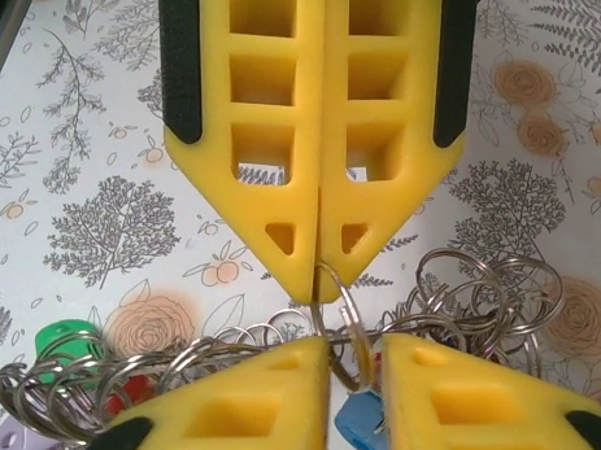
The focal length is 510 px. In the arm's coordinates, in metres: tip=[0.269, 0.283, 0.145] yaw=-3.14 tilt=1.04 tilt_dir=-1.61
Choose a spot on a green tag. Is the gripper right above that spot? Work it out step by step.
Green tag: at (61, 345)
Going straight down, the gripper lands at: (330, 439)
Offset right in the picture ≈ -0.113 m
Offset up in the picture ≈ 0.034 m
Picture right, in the arm's axes = (cos(yaw), sin(yaw)) = (cos(-3.14), sin(-3.14)) = (-1.000, -0.002)
Picture up, in the arm's axes = (-sin(yaw), cos(yaw)) = (0.002, -1.000)
Move = offset right * picture right + offset up * picture up = -0.113 * (-1.000, -0.002) + 0.034 * (0.002, -1.000) = (0.113, -0.034) m
New position = tip + move = (0.269, 0.283) + (0.113, -0.034) = (0.382, 0.249) m
Distance to move = sqrt(0.113^2 + (-0.034)^2) = 0.118 m
Lined up (within 0.02 m)? 0.118 >= 0.02, so no
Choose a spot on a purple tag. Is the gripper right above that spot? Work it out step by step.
Purple tag: at (20, 441)
Going straight down, the gripper lands at: (330, 439)
Offset right in the picture ≈ -0.122 m
Offset up in the picture ≈ 0.000 m
Picture right, in the arm's axes = (cos(yaw), sin(yaw)) = (cos(-3.14), sin(-3.14)) = (-1.000, -0.002)
Picture up, in the arm's axes = (-sin(yaw), cos(yaw)) = (0.002, -1.000)
Move = offset right * picture right + offset up * picture up = -0.122 * (-1.000, -0.002) + 0.000 * (0.002, -1.000) = (0.122, 0.000) m
New position = tip + move = (0.269, 0.283) + (0.122, 0.000) = (0.391, 0.283) m
Distance to move = sqrt(0.122^2 + 0.000^2) = 0.122 m
Lined up (within 0.02 m)? 0.122 >= 0.02, so no
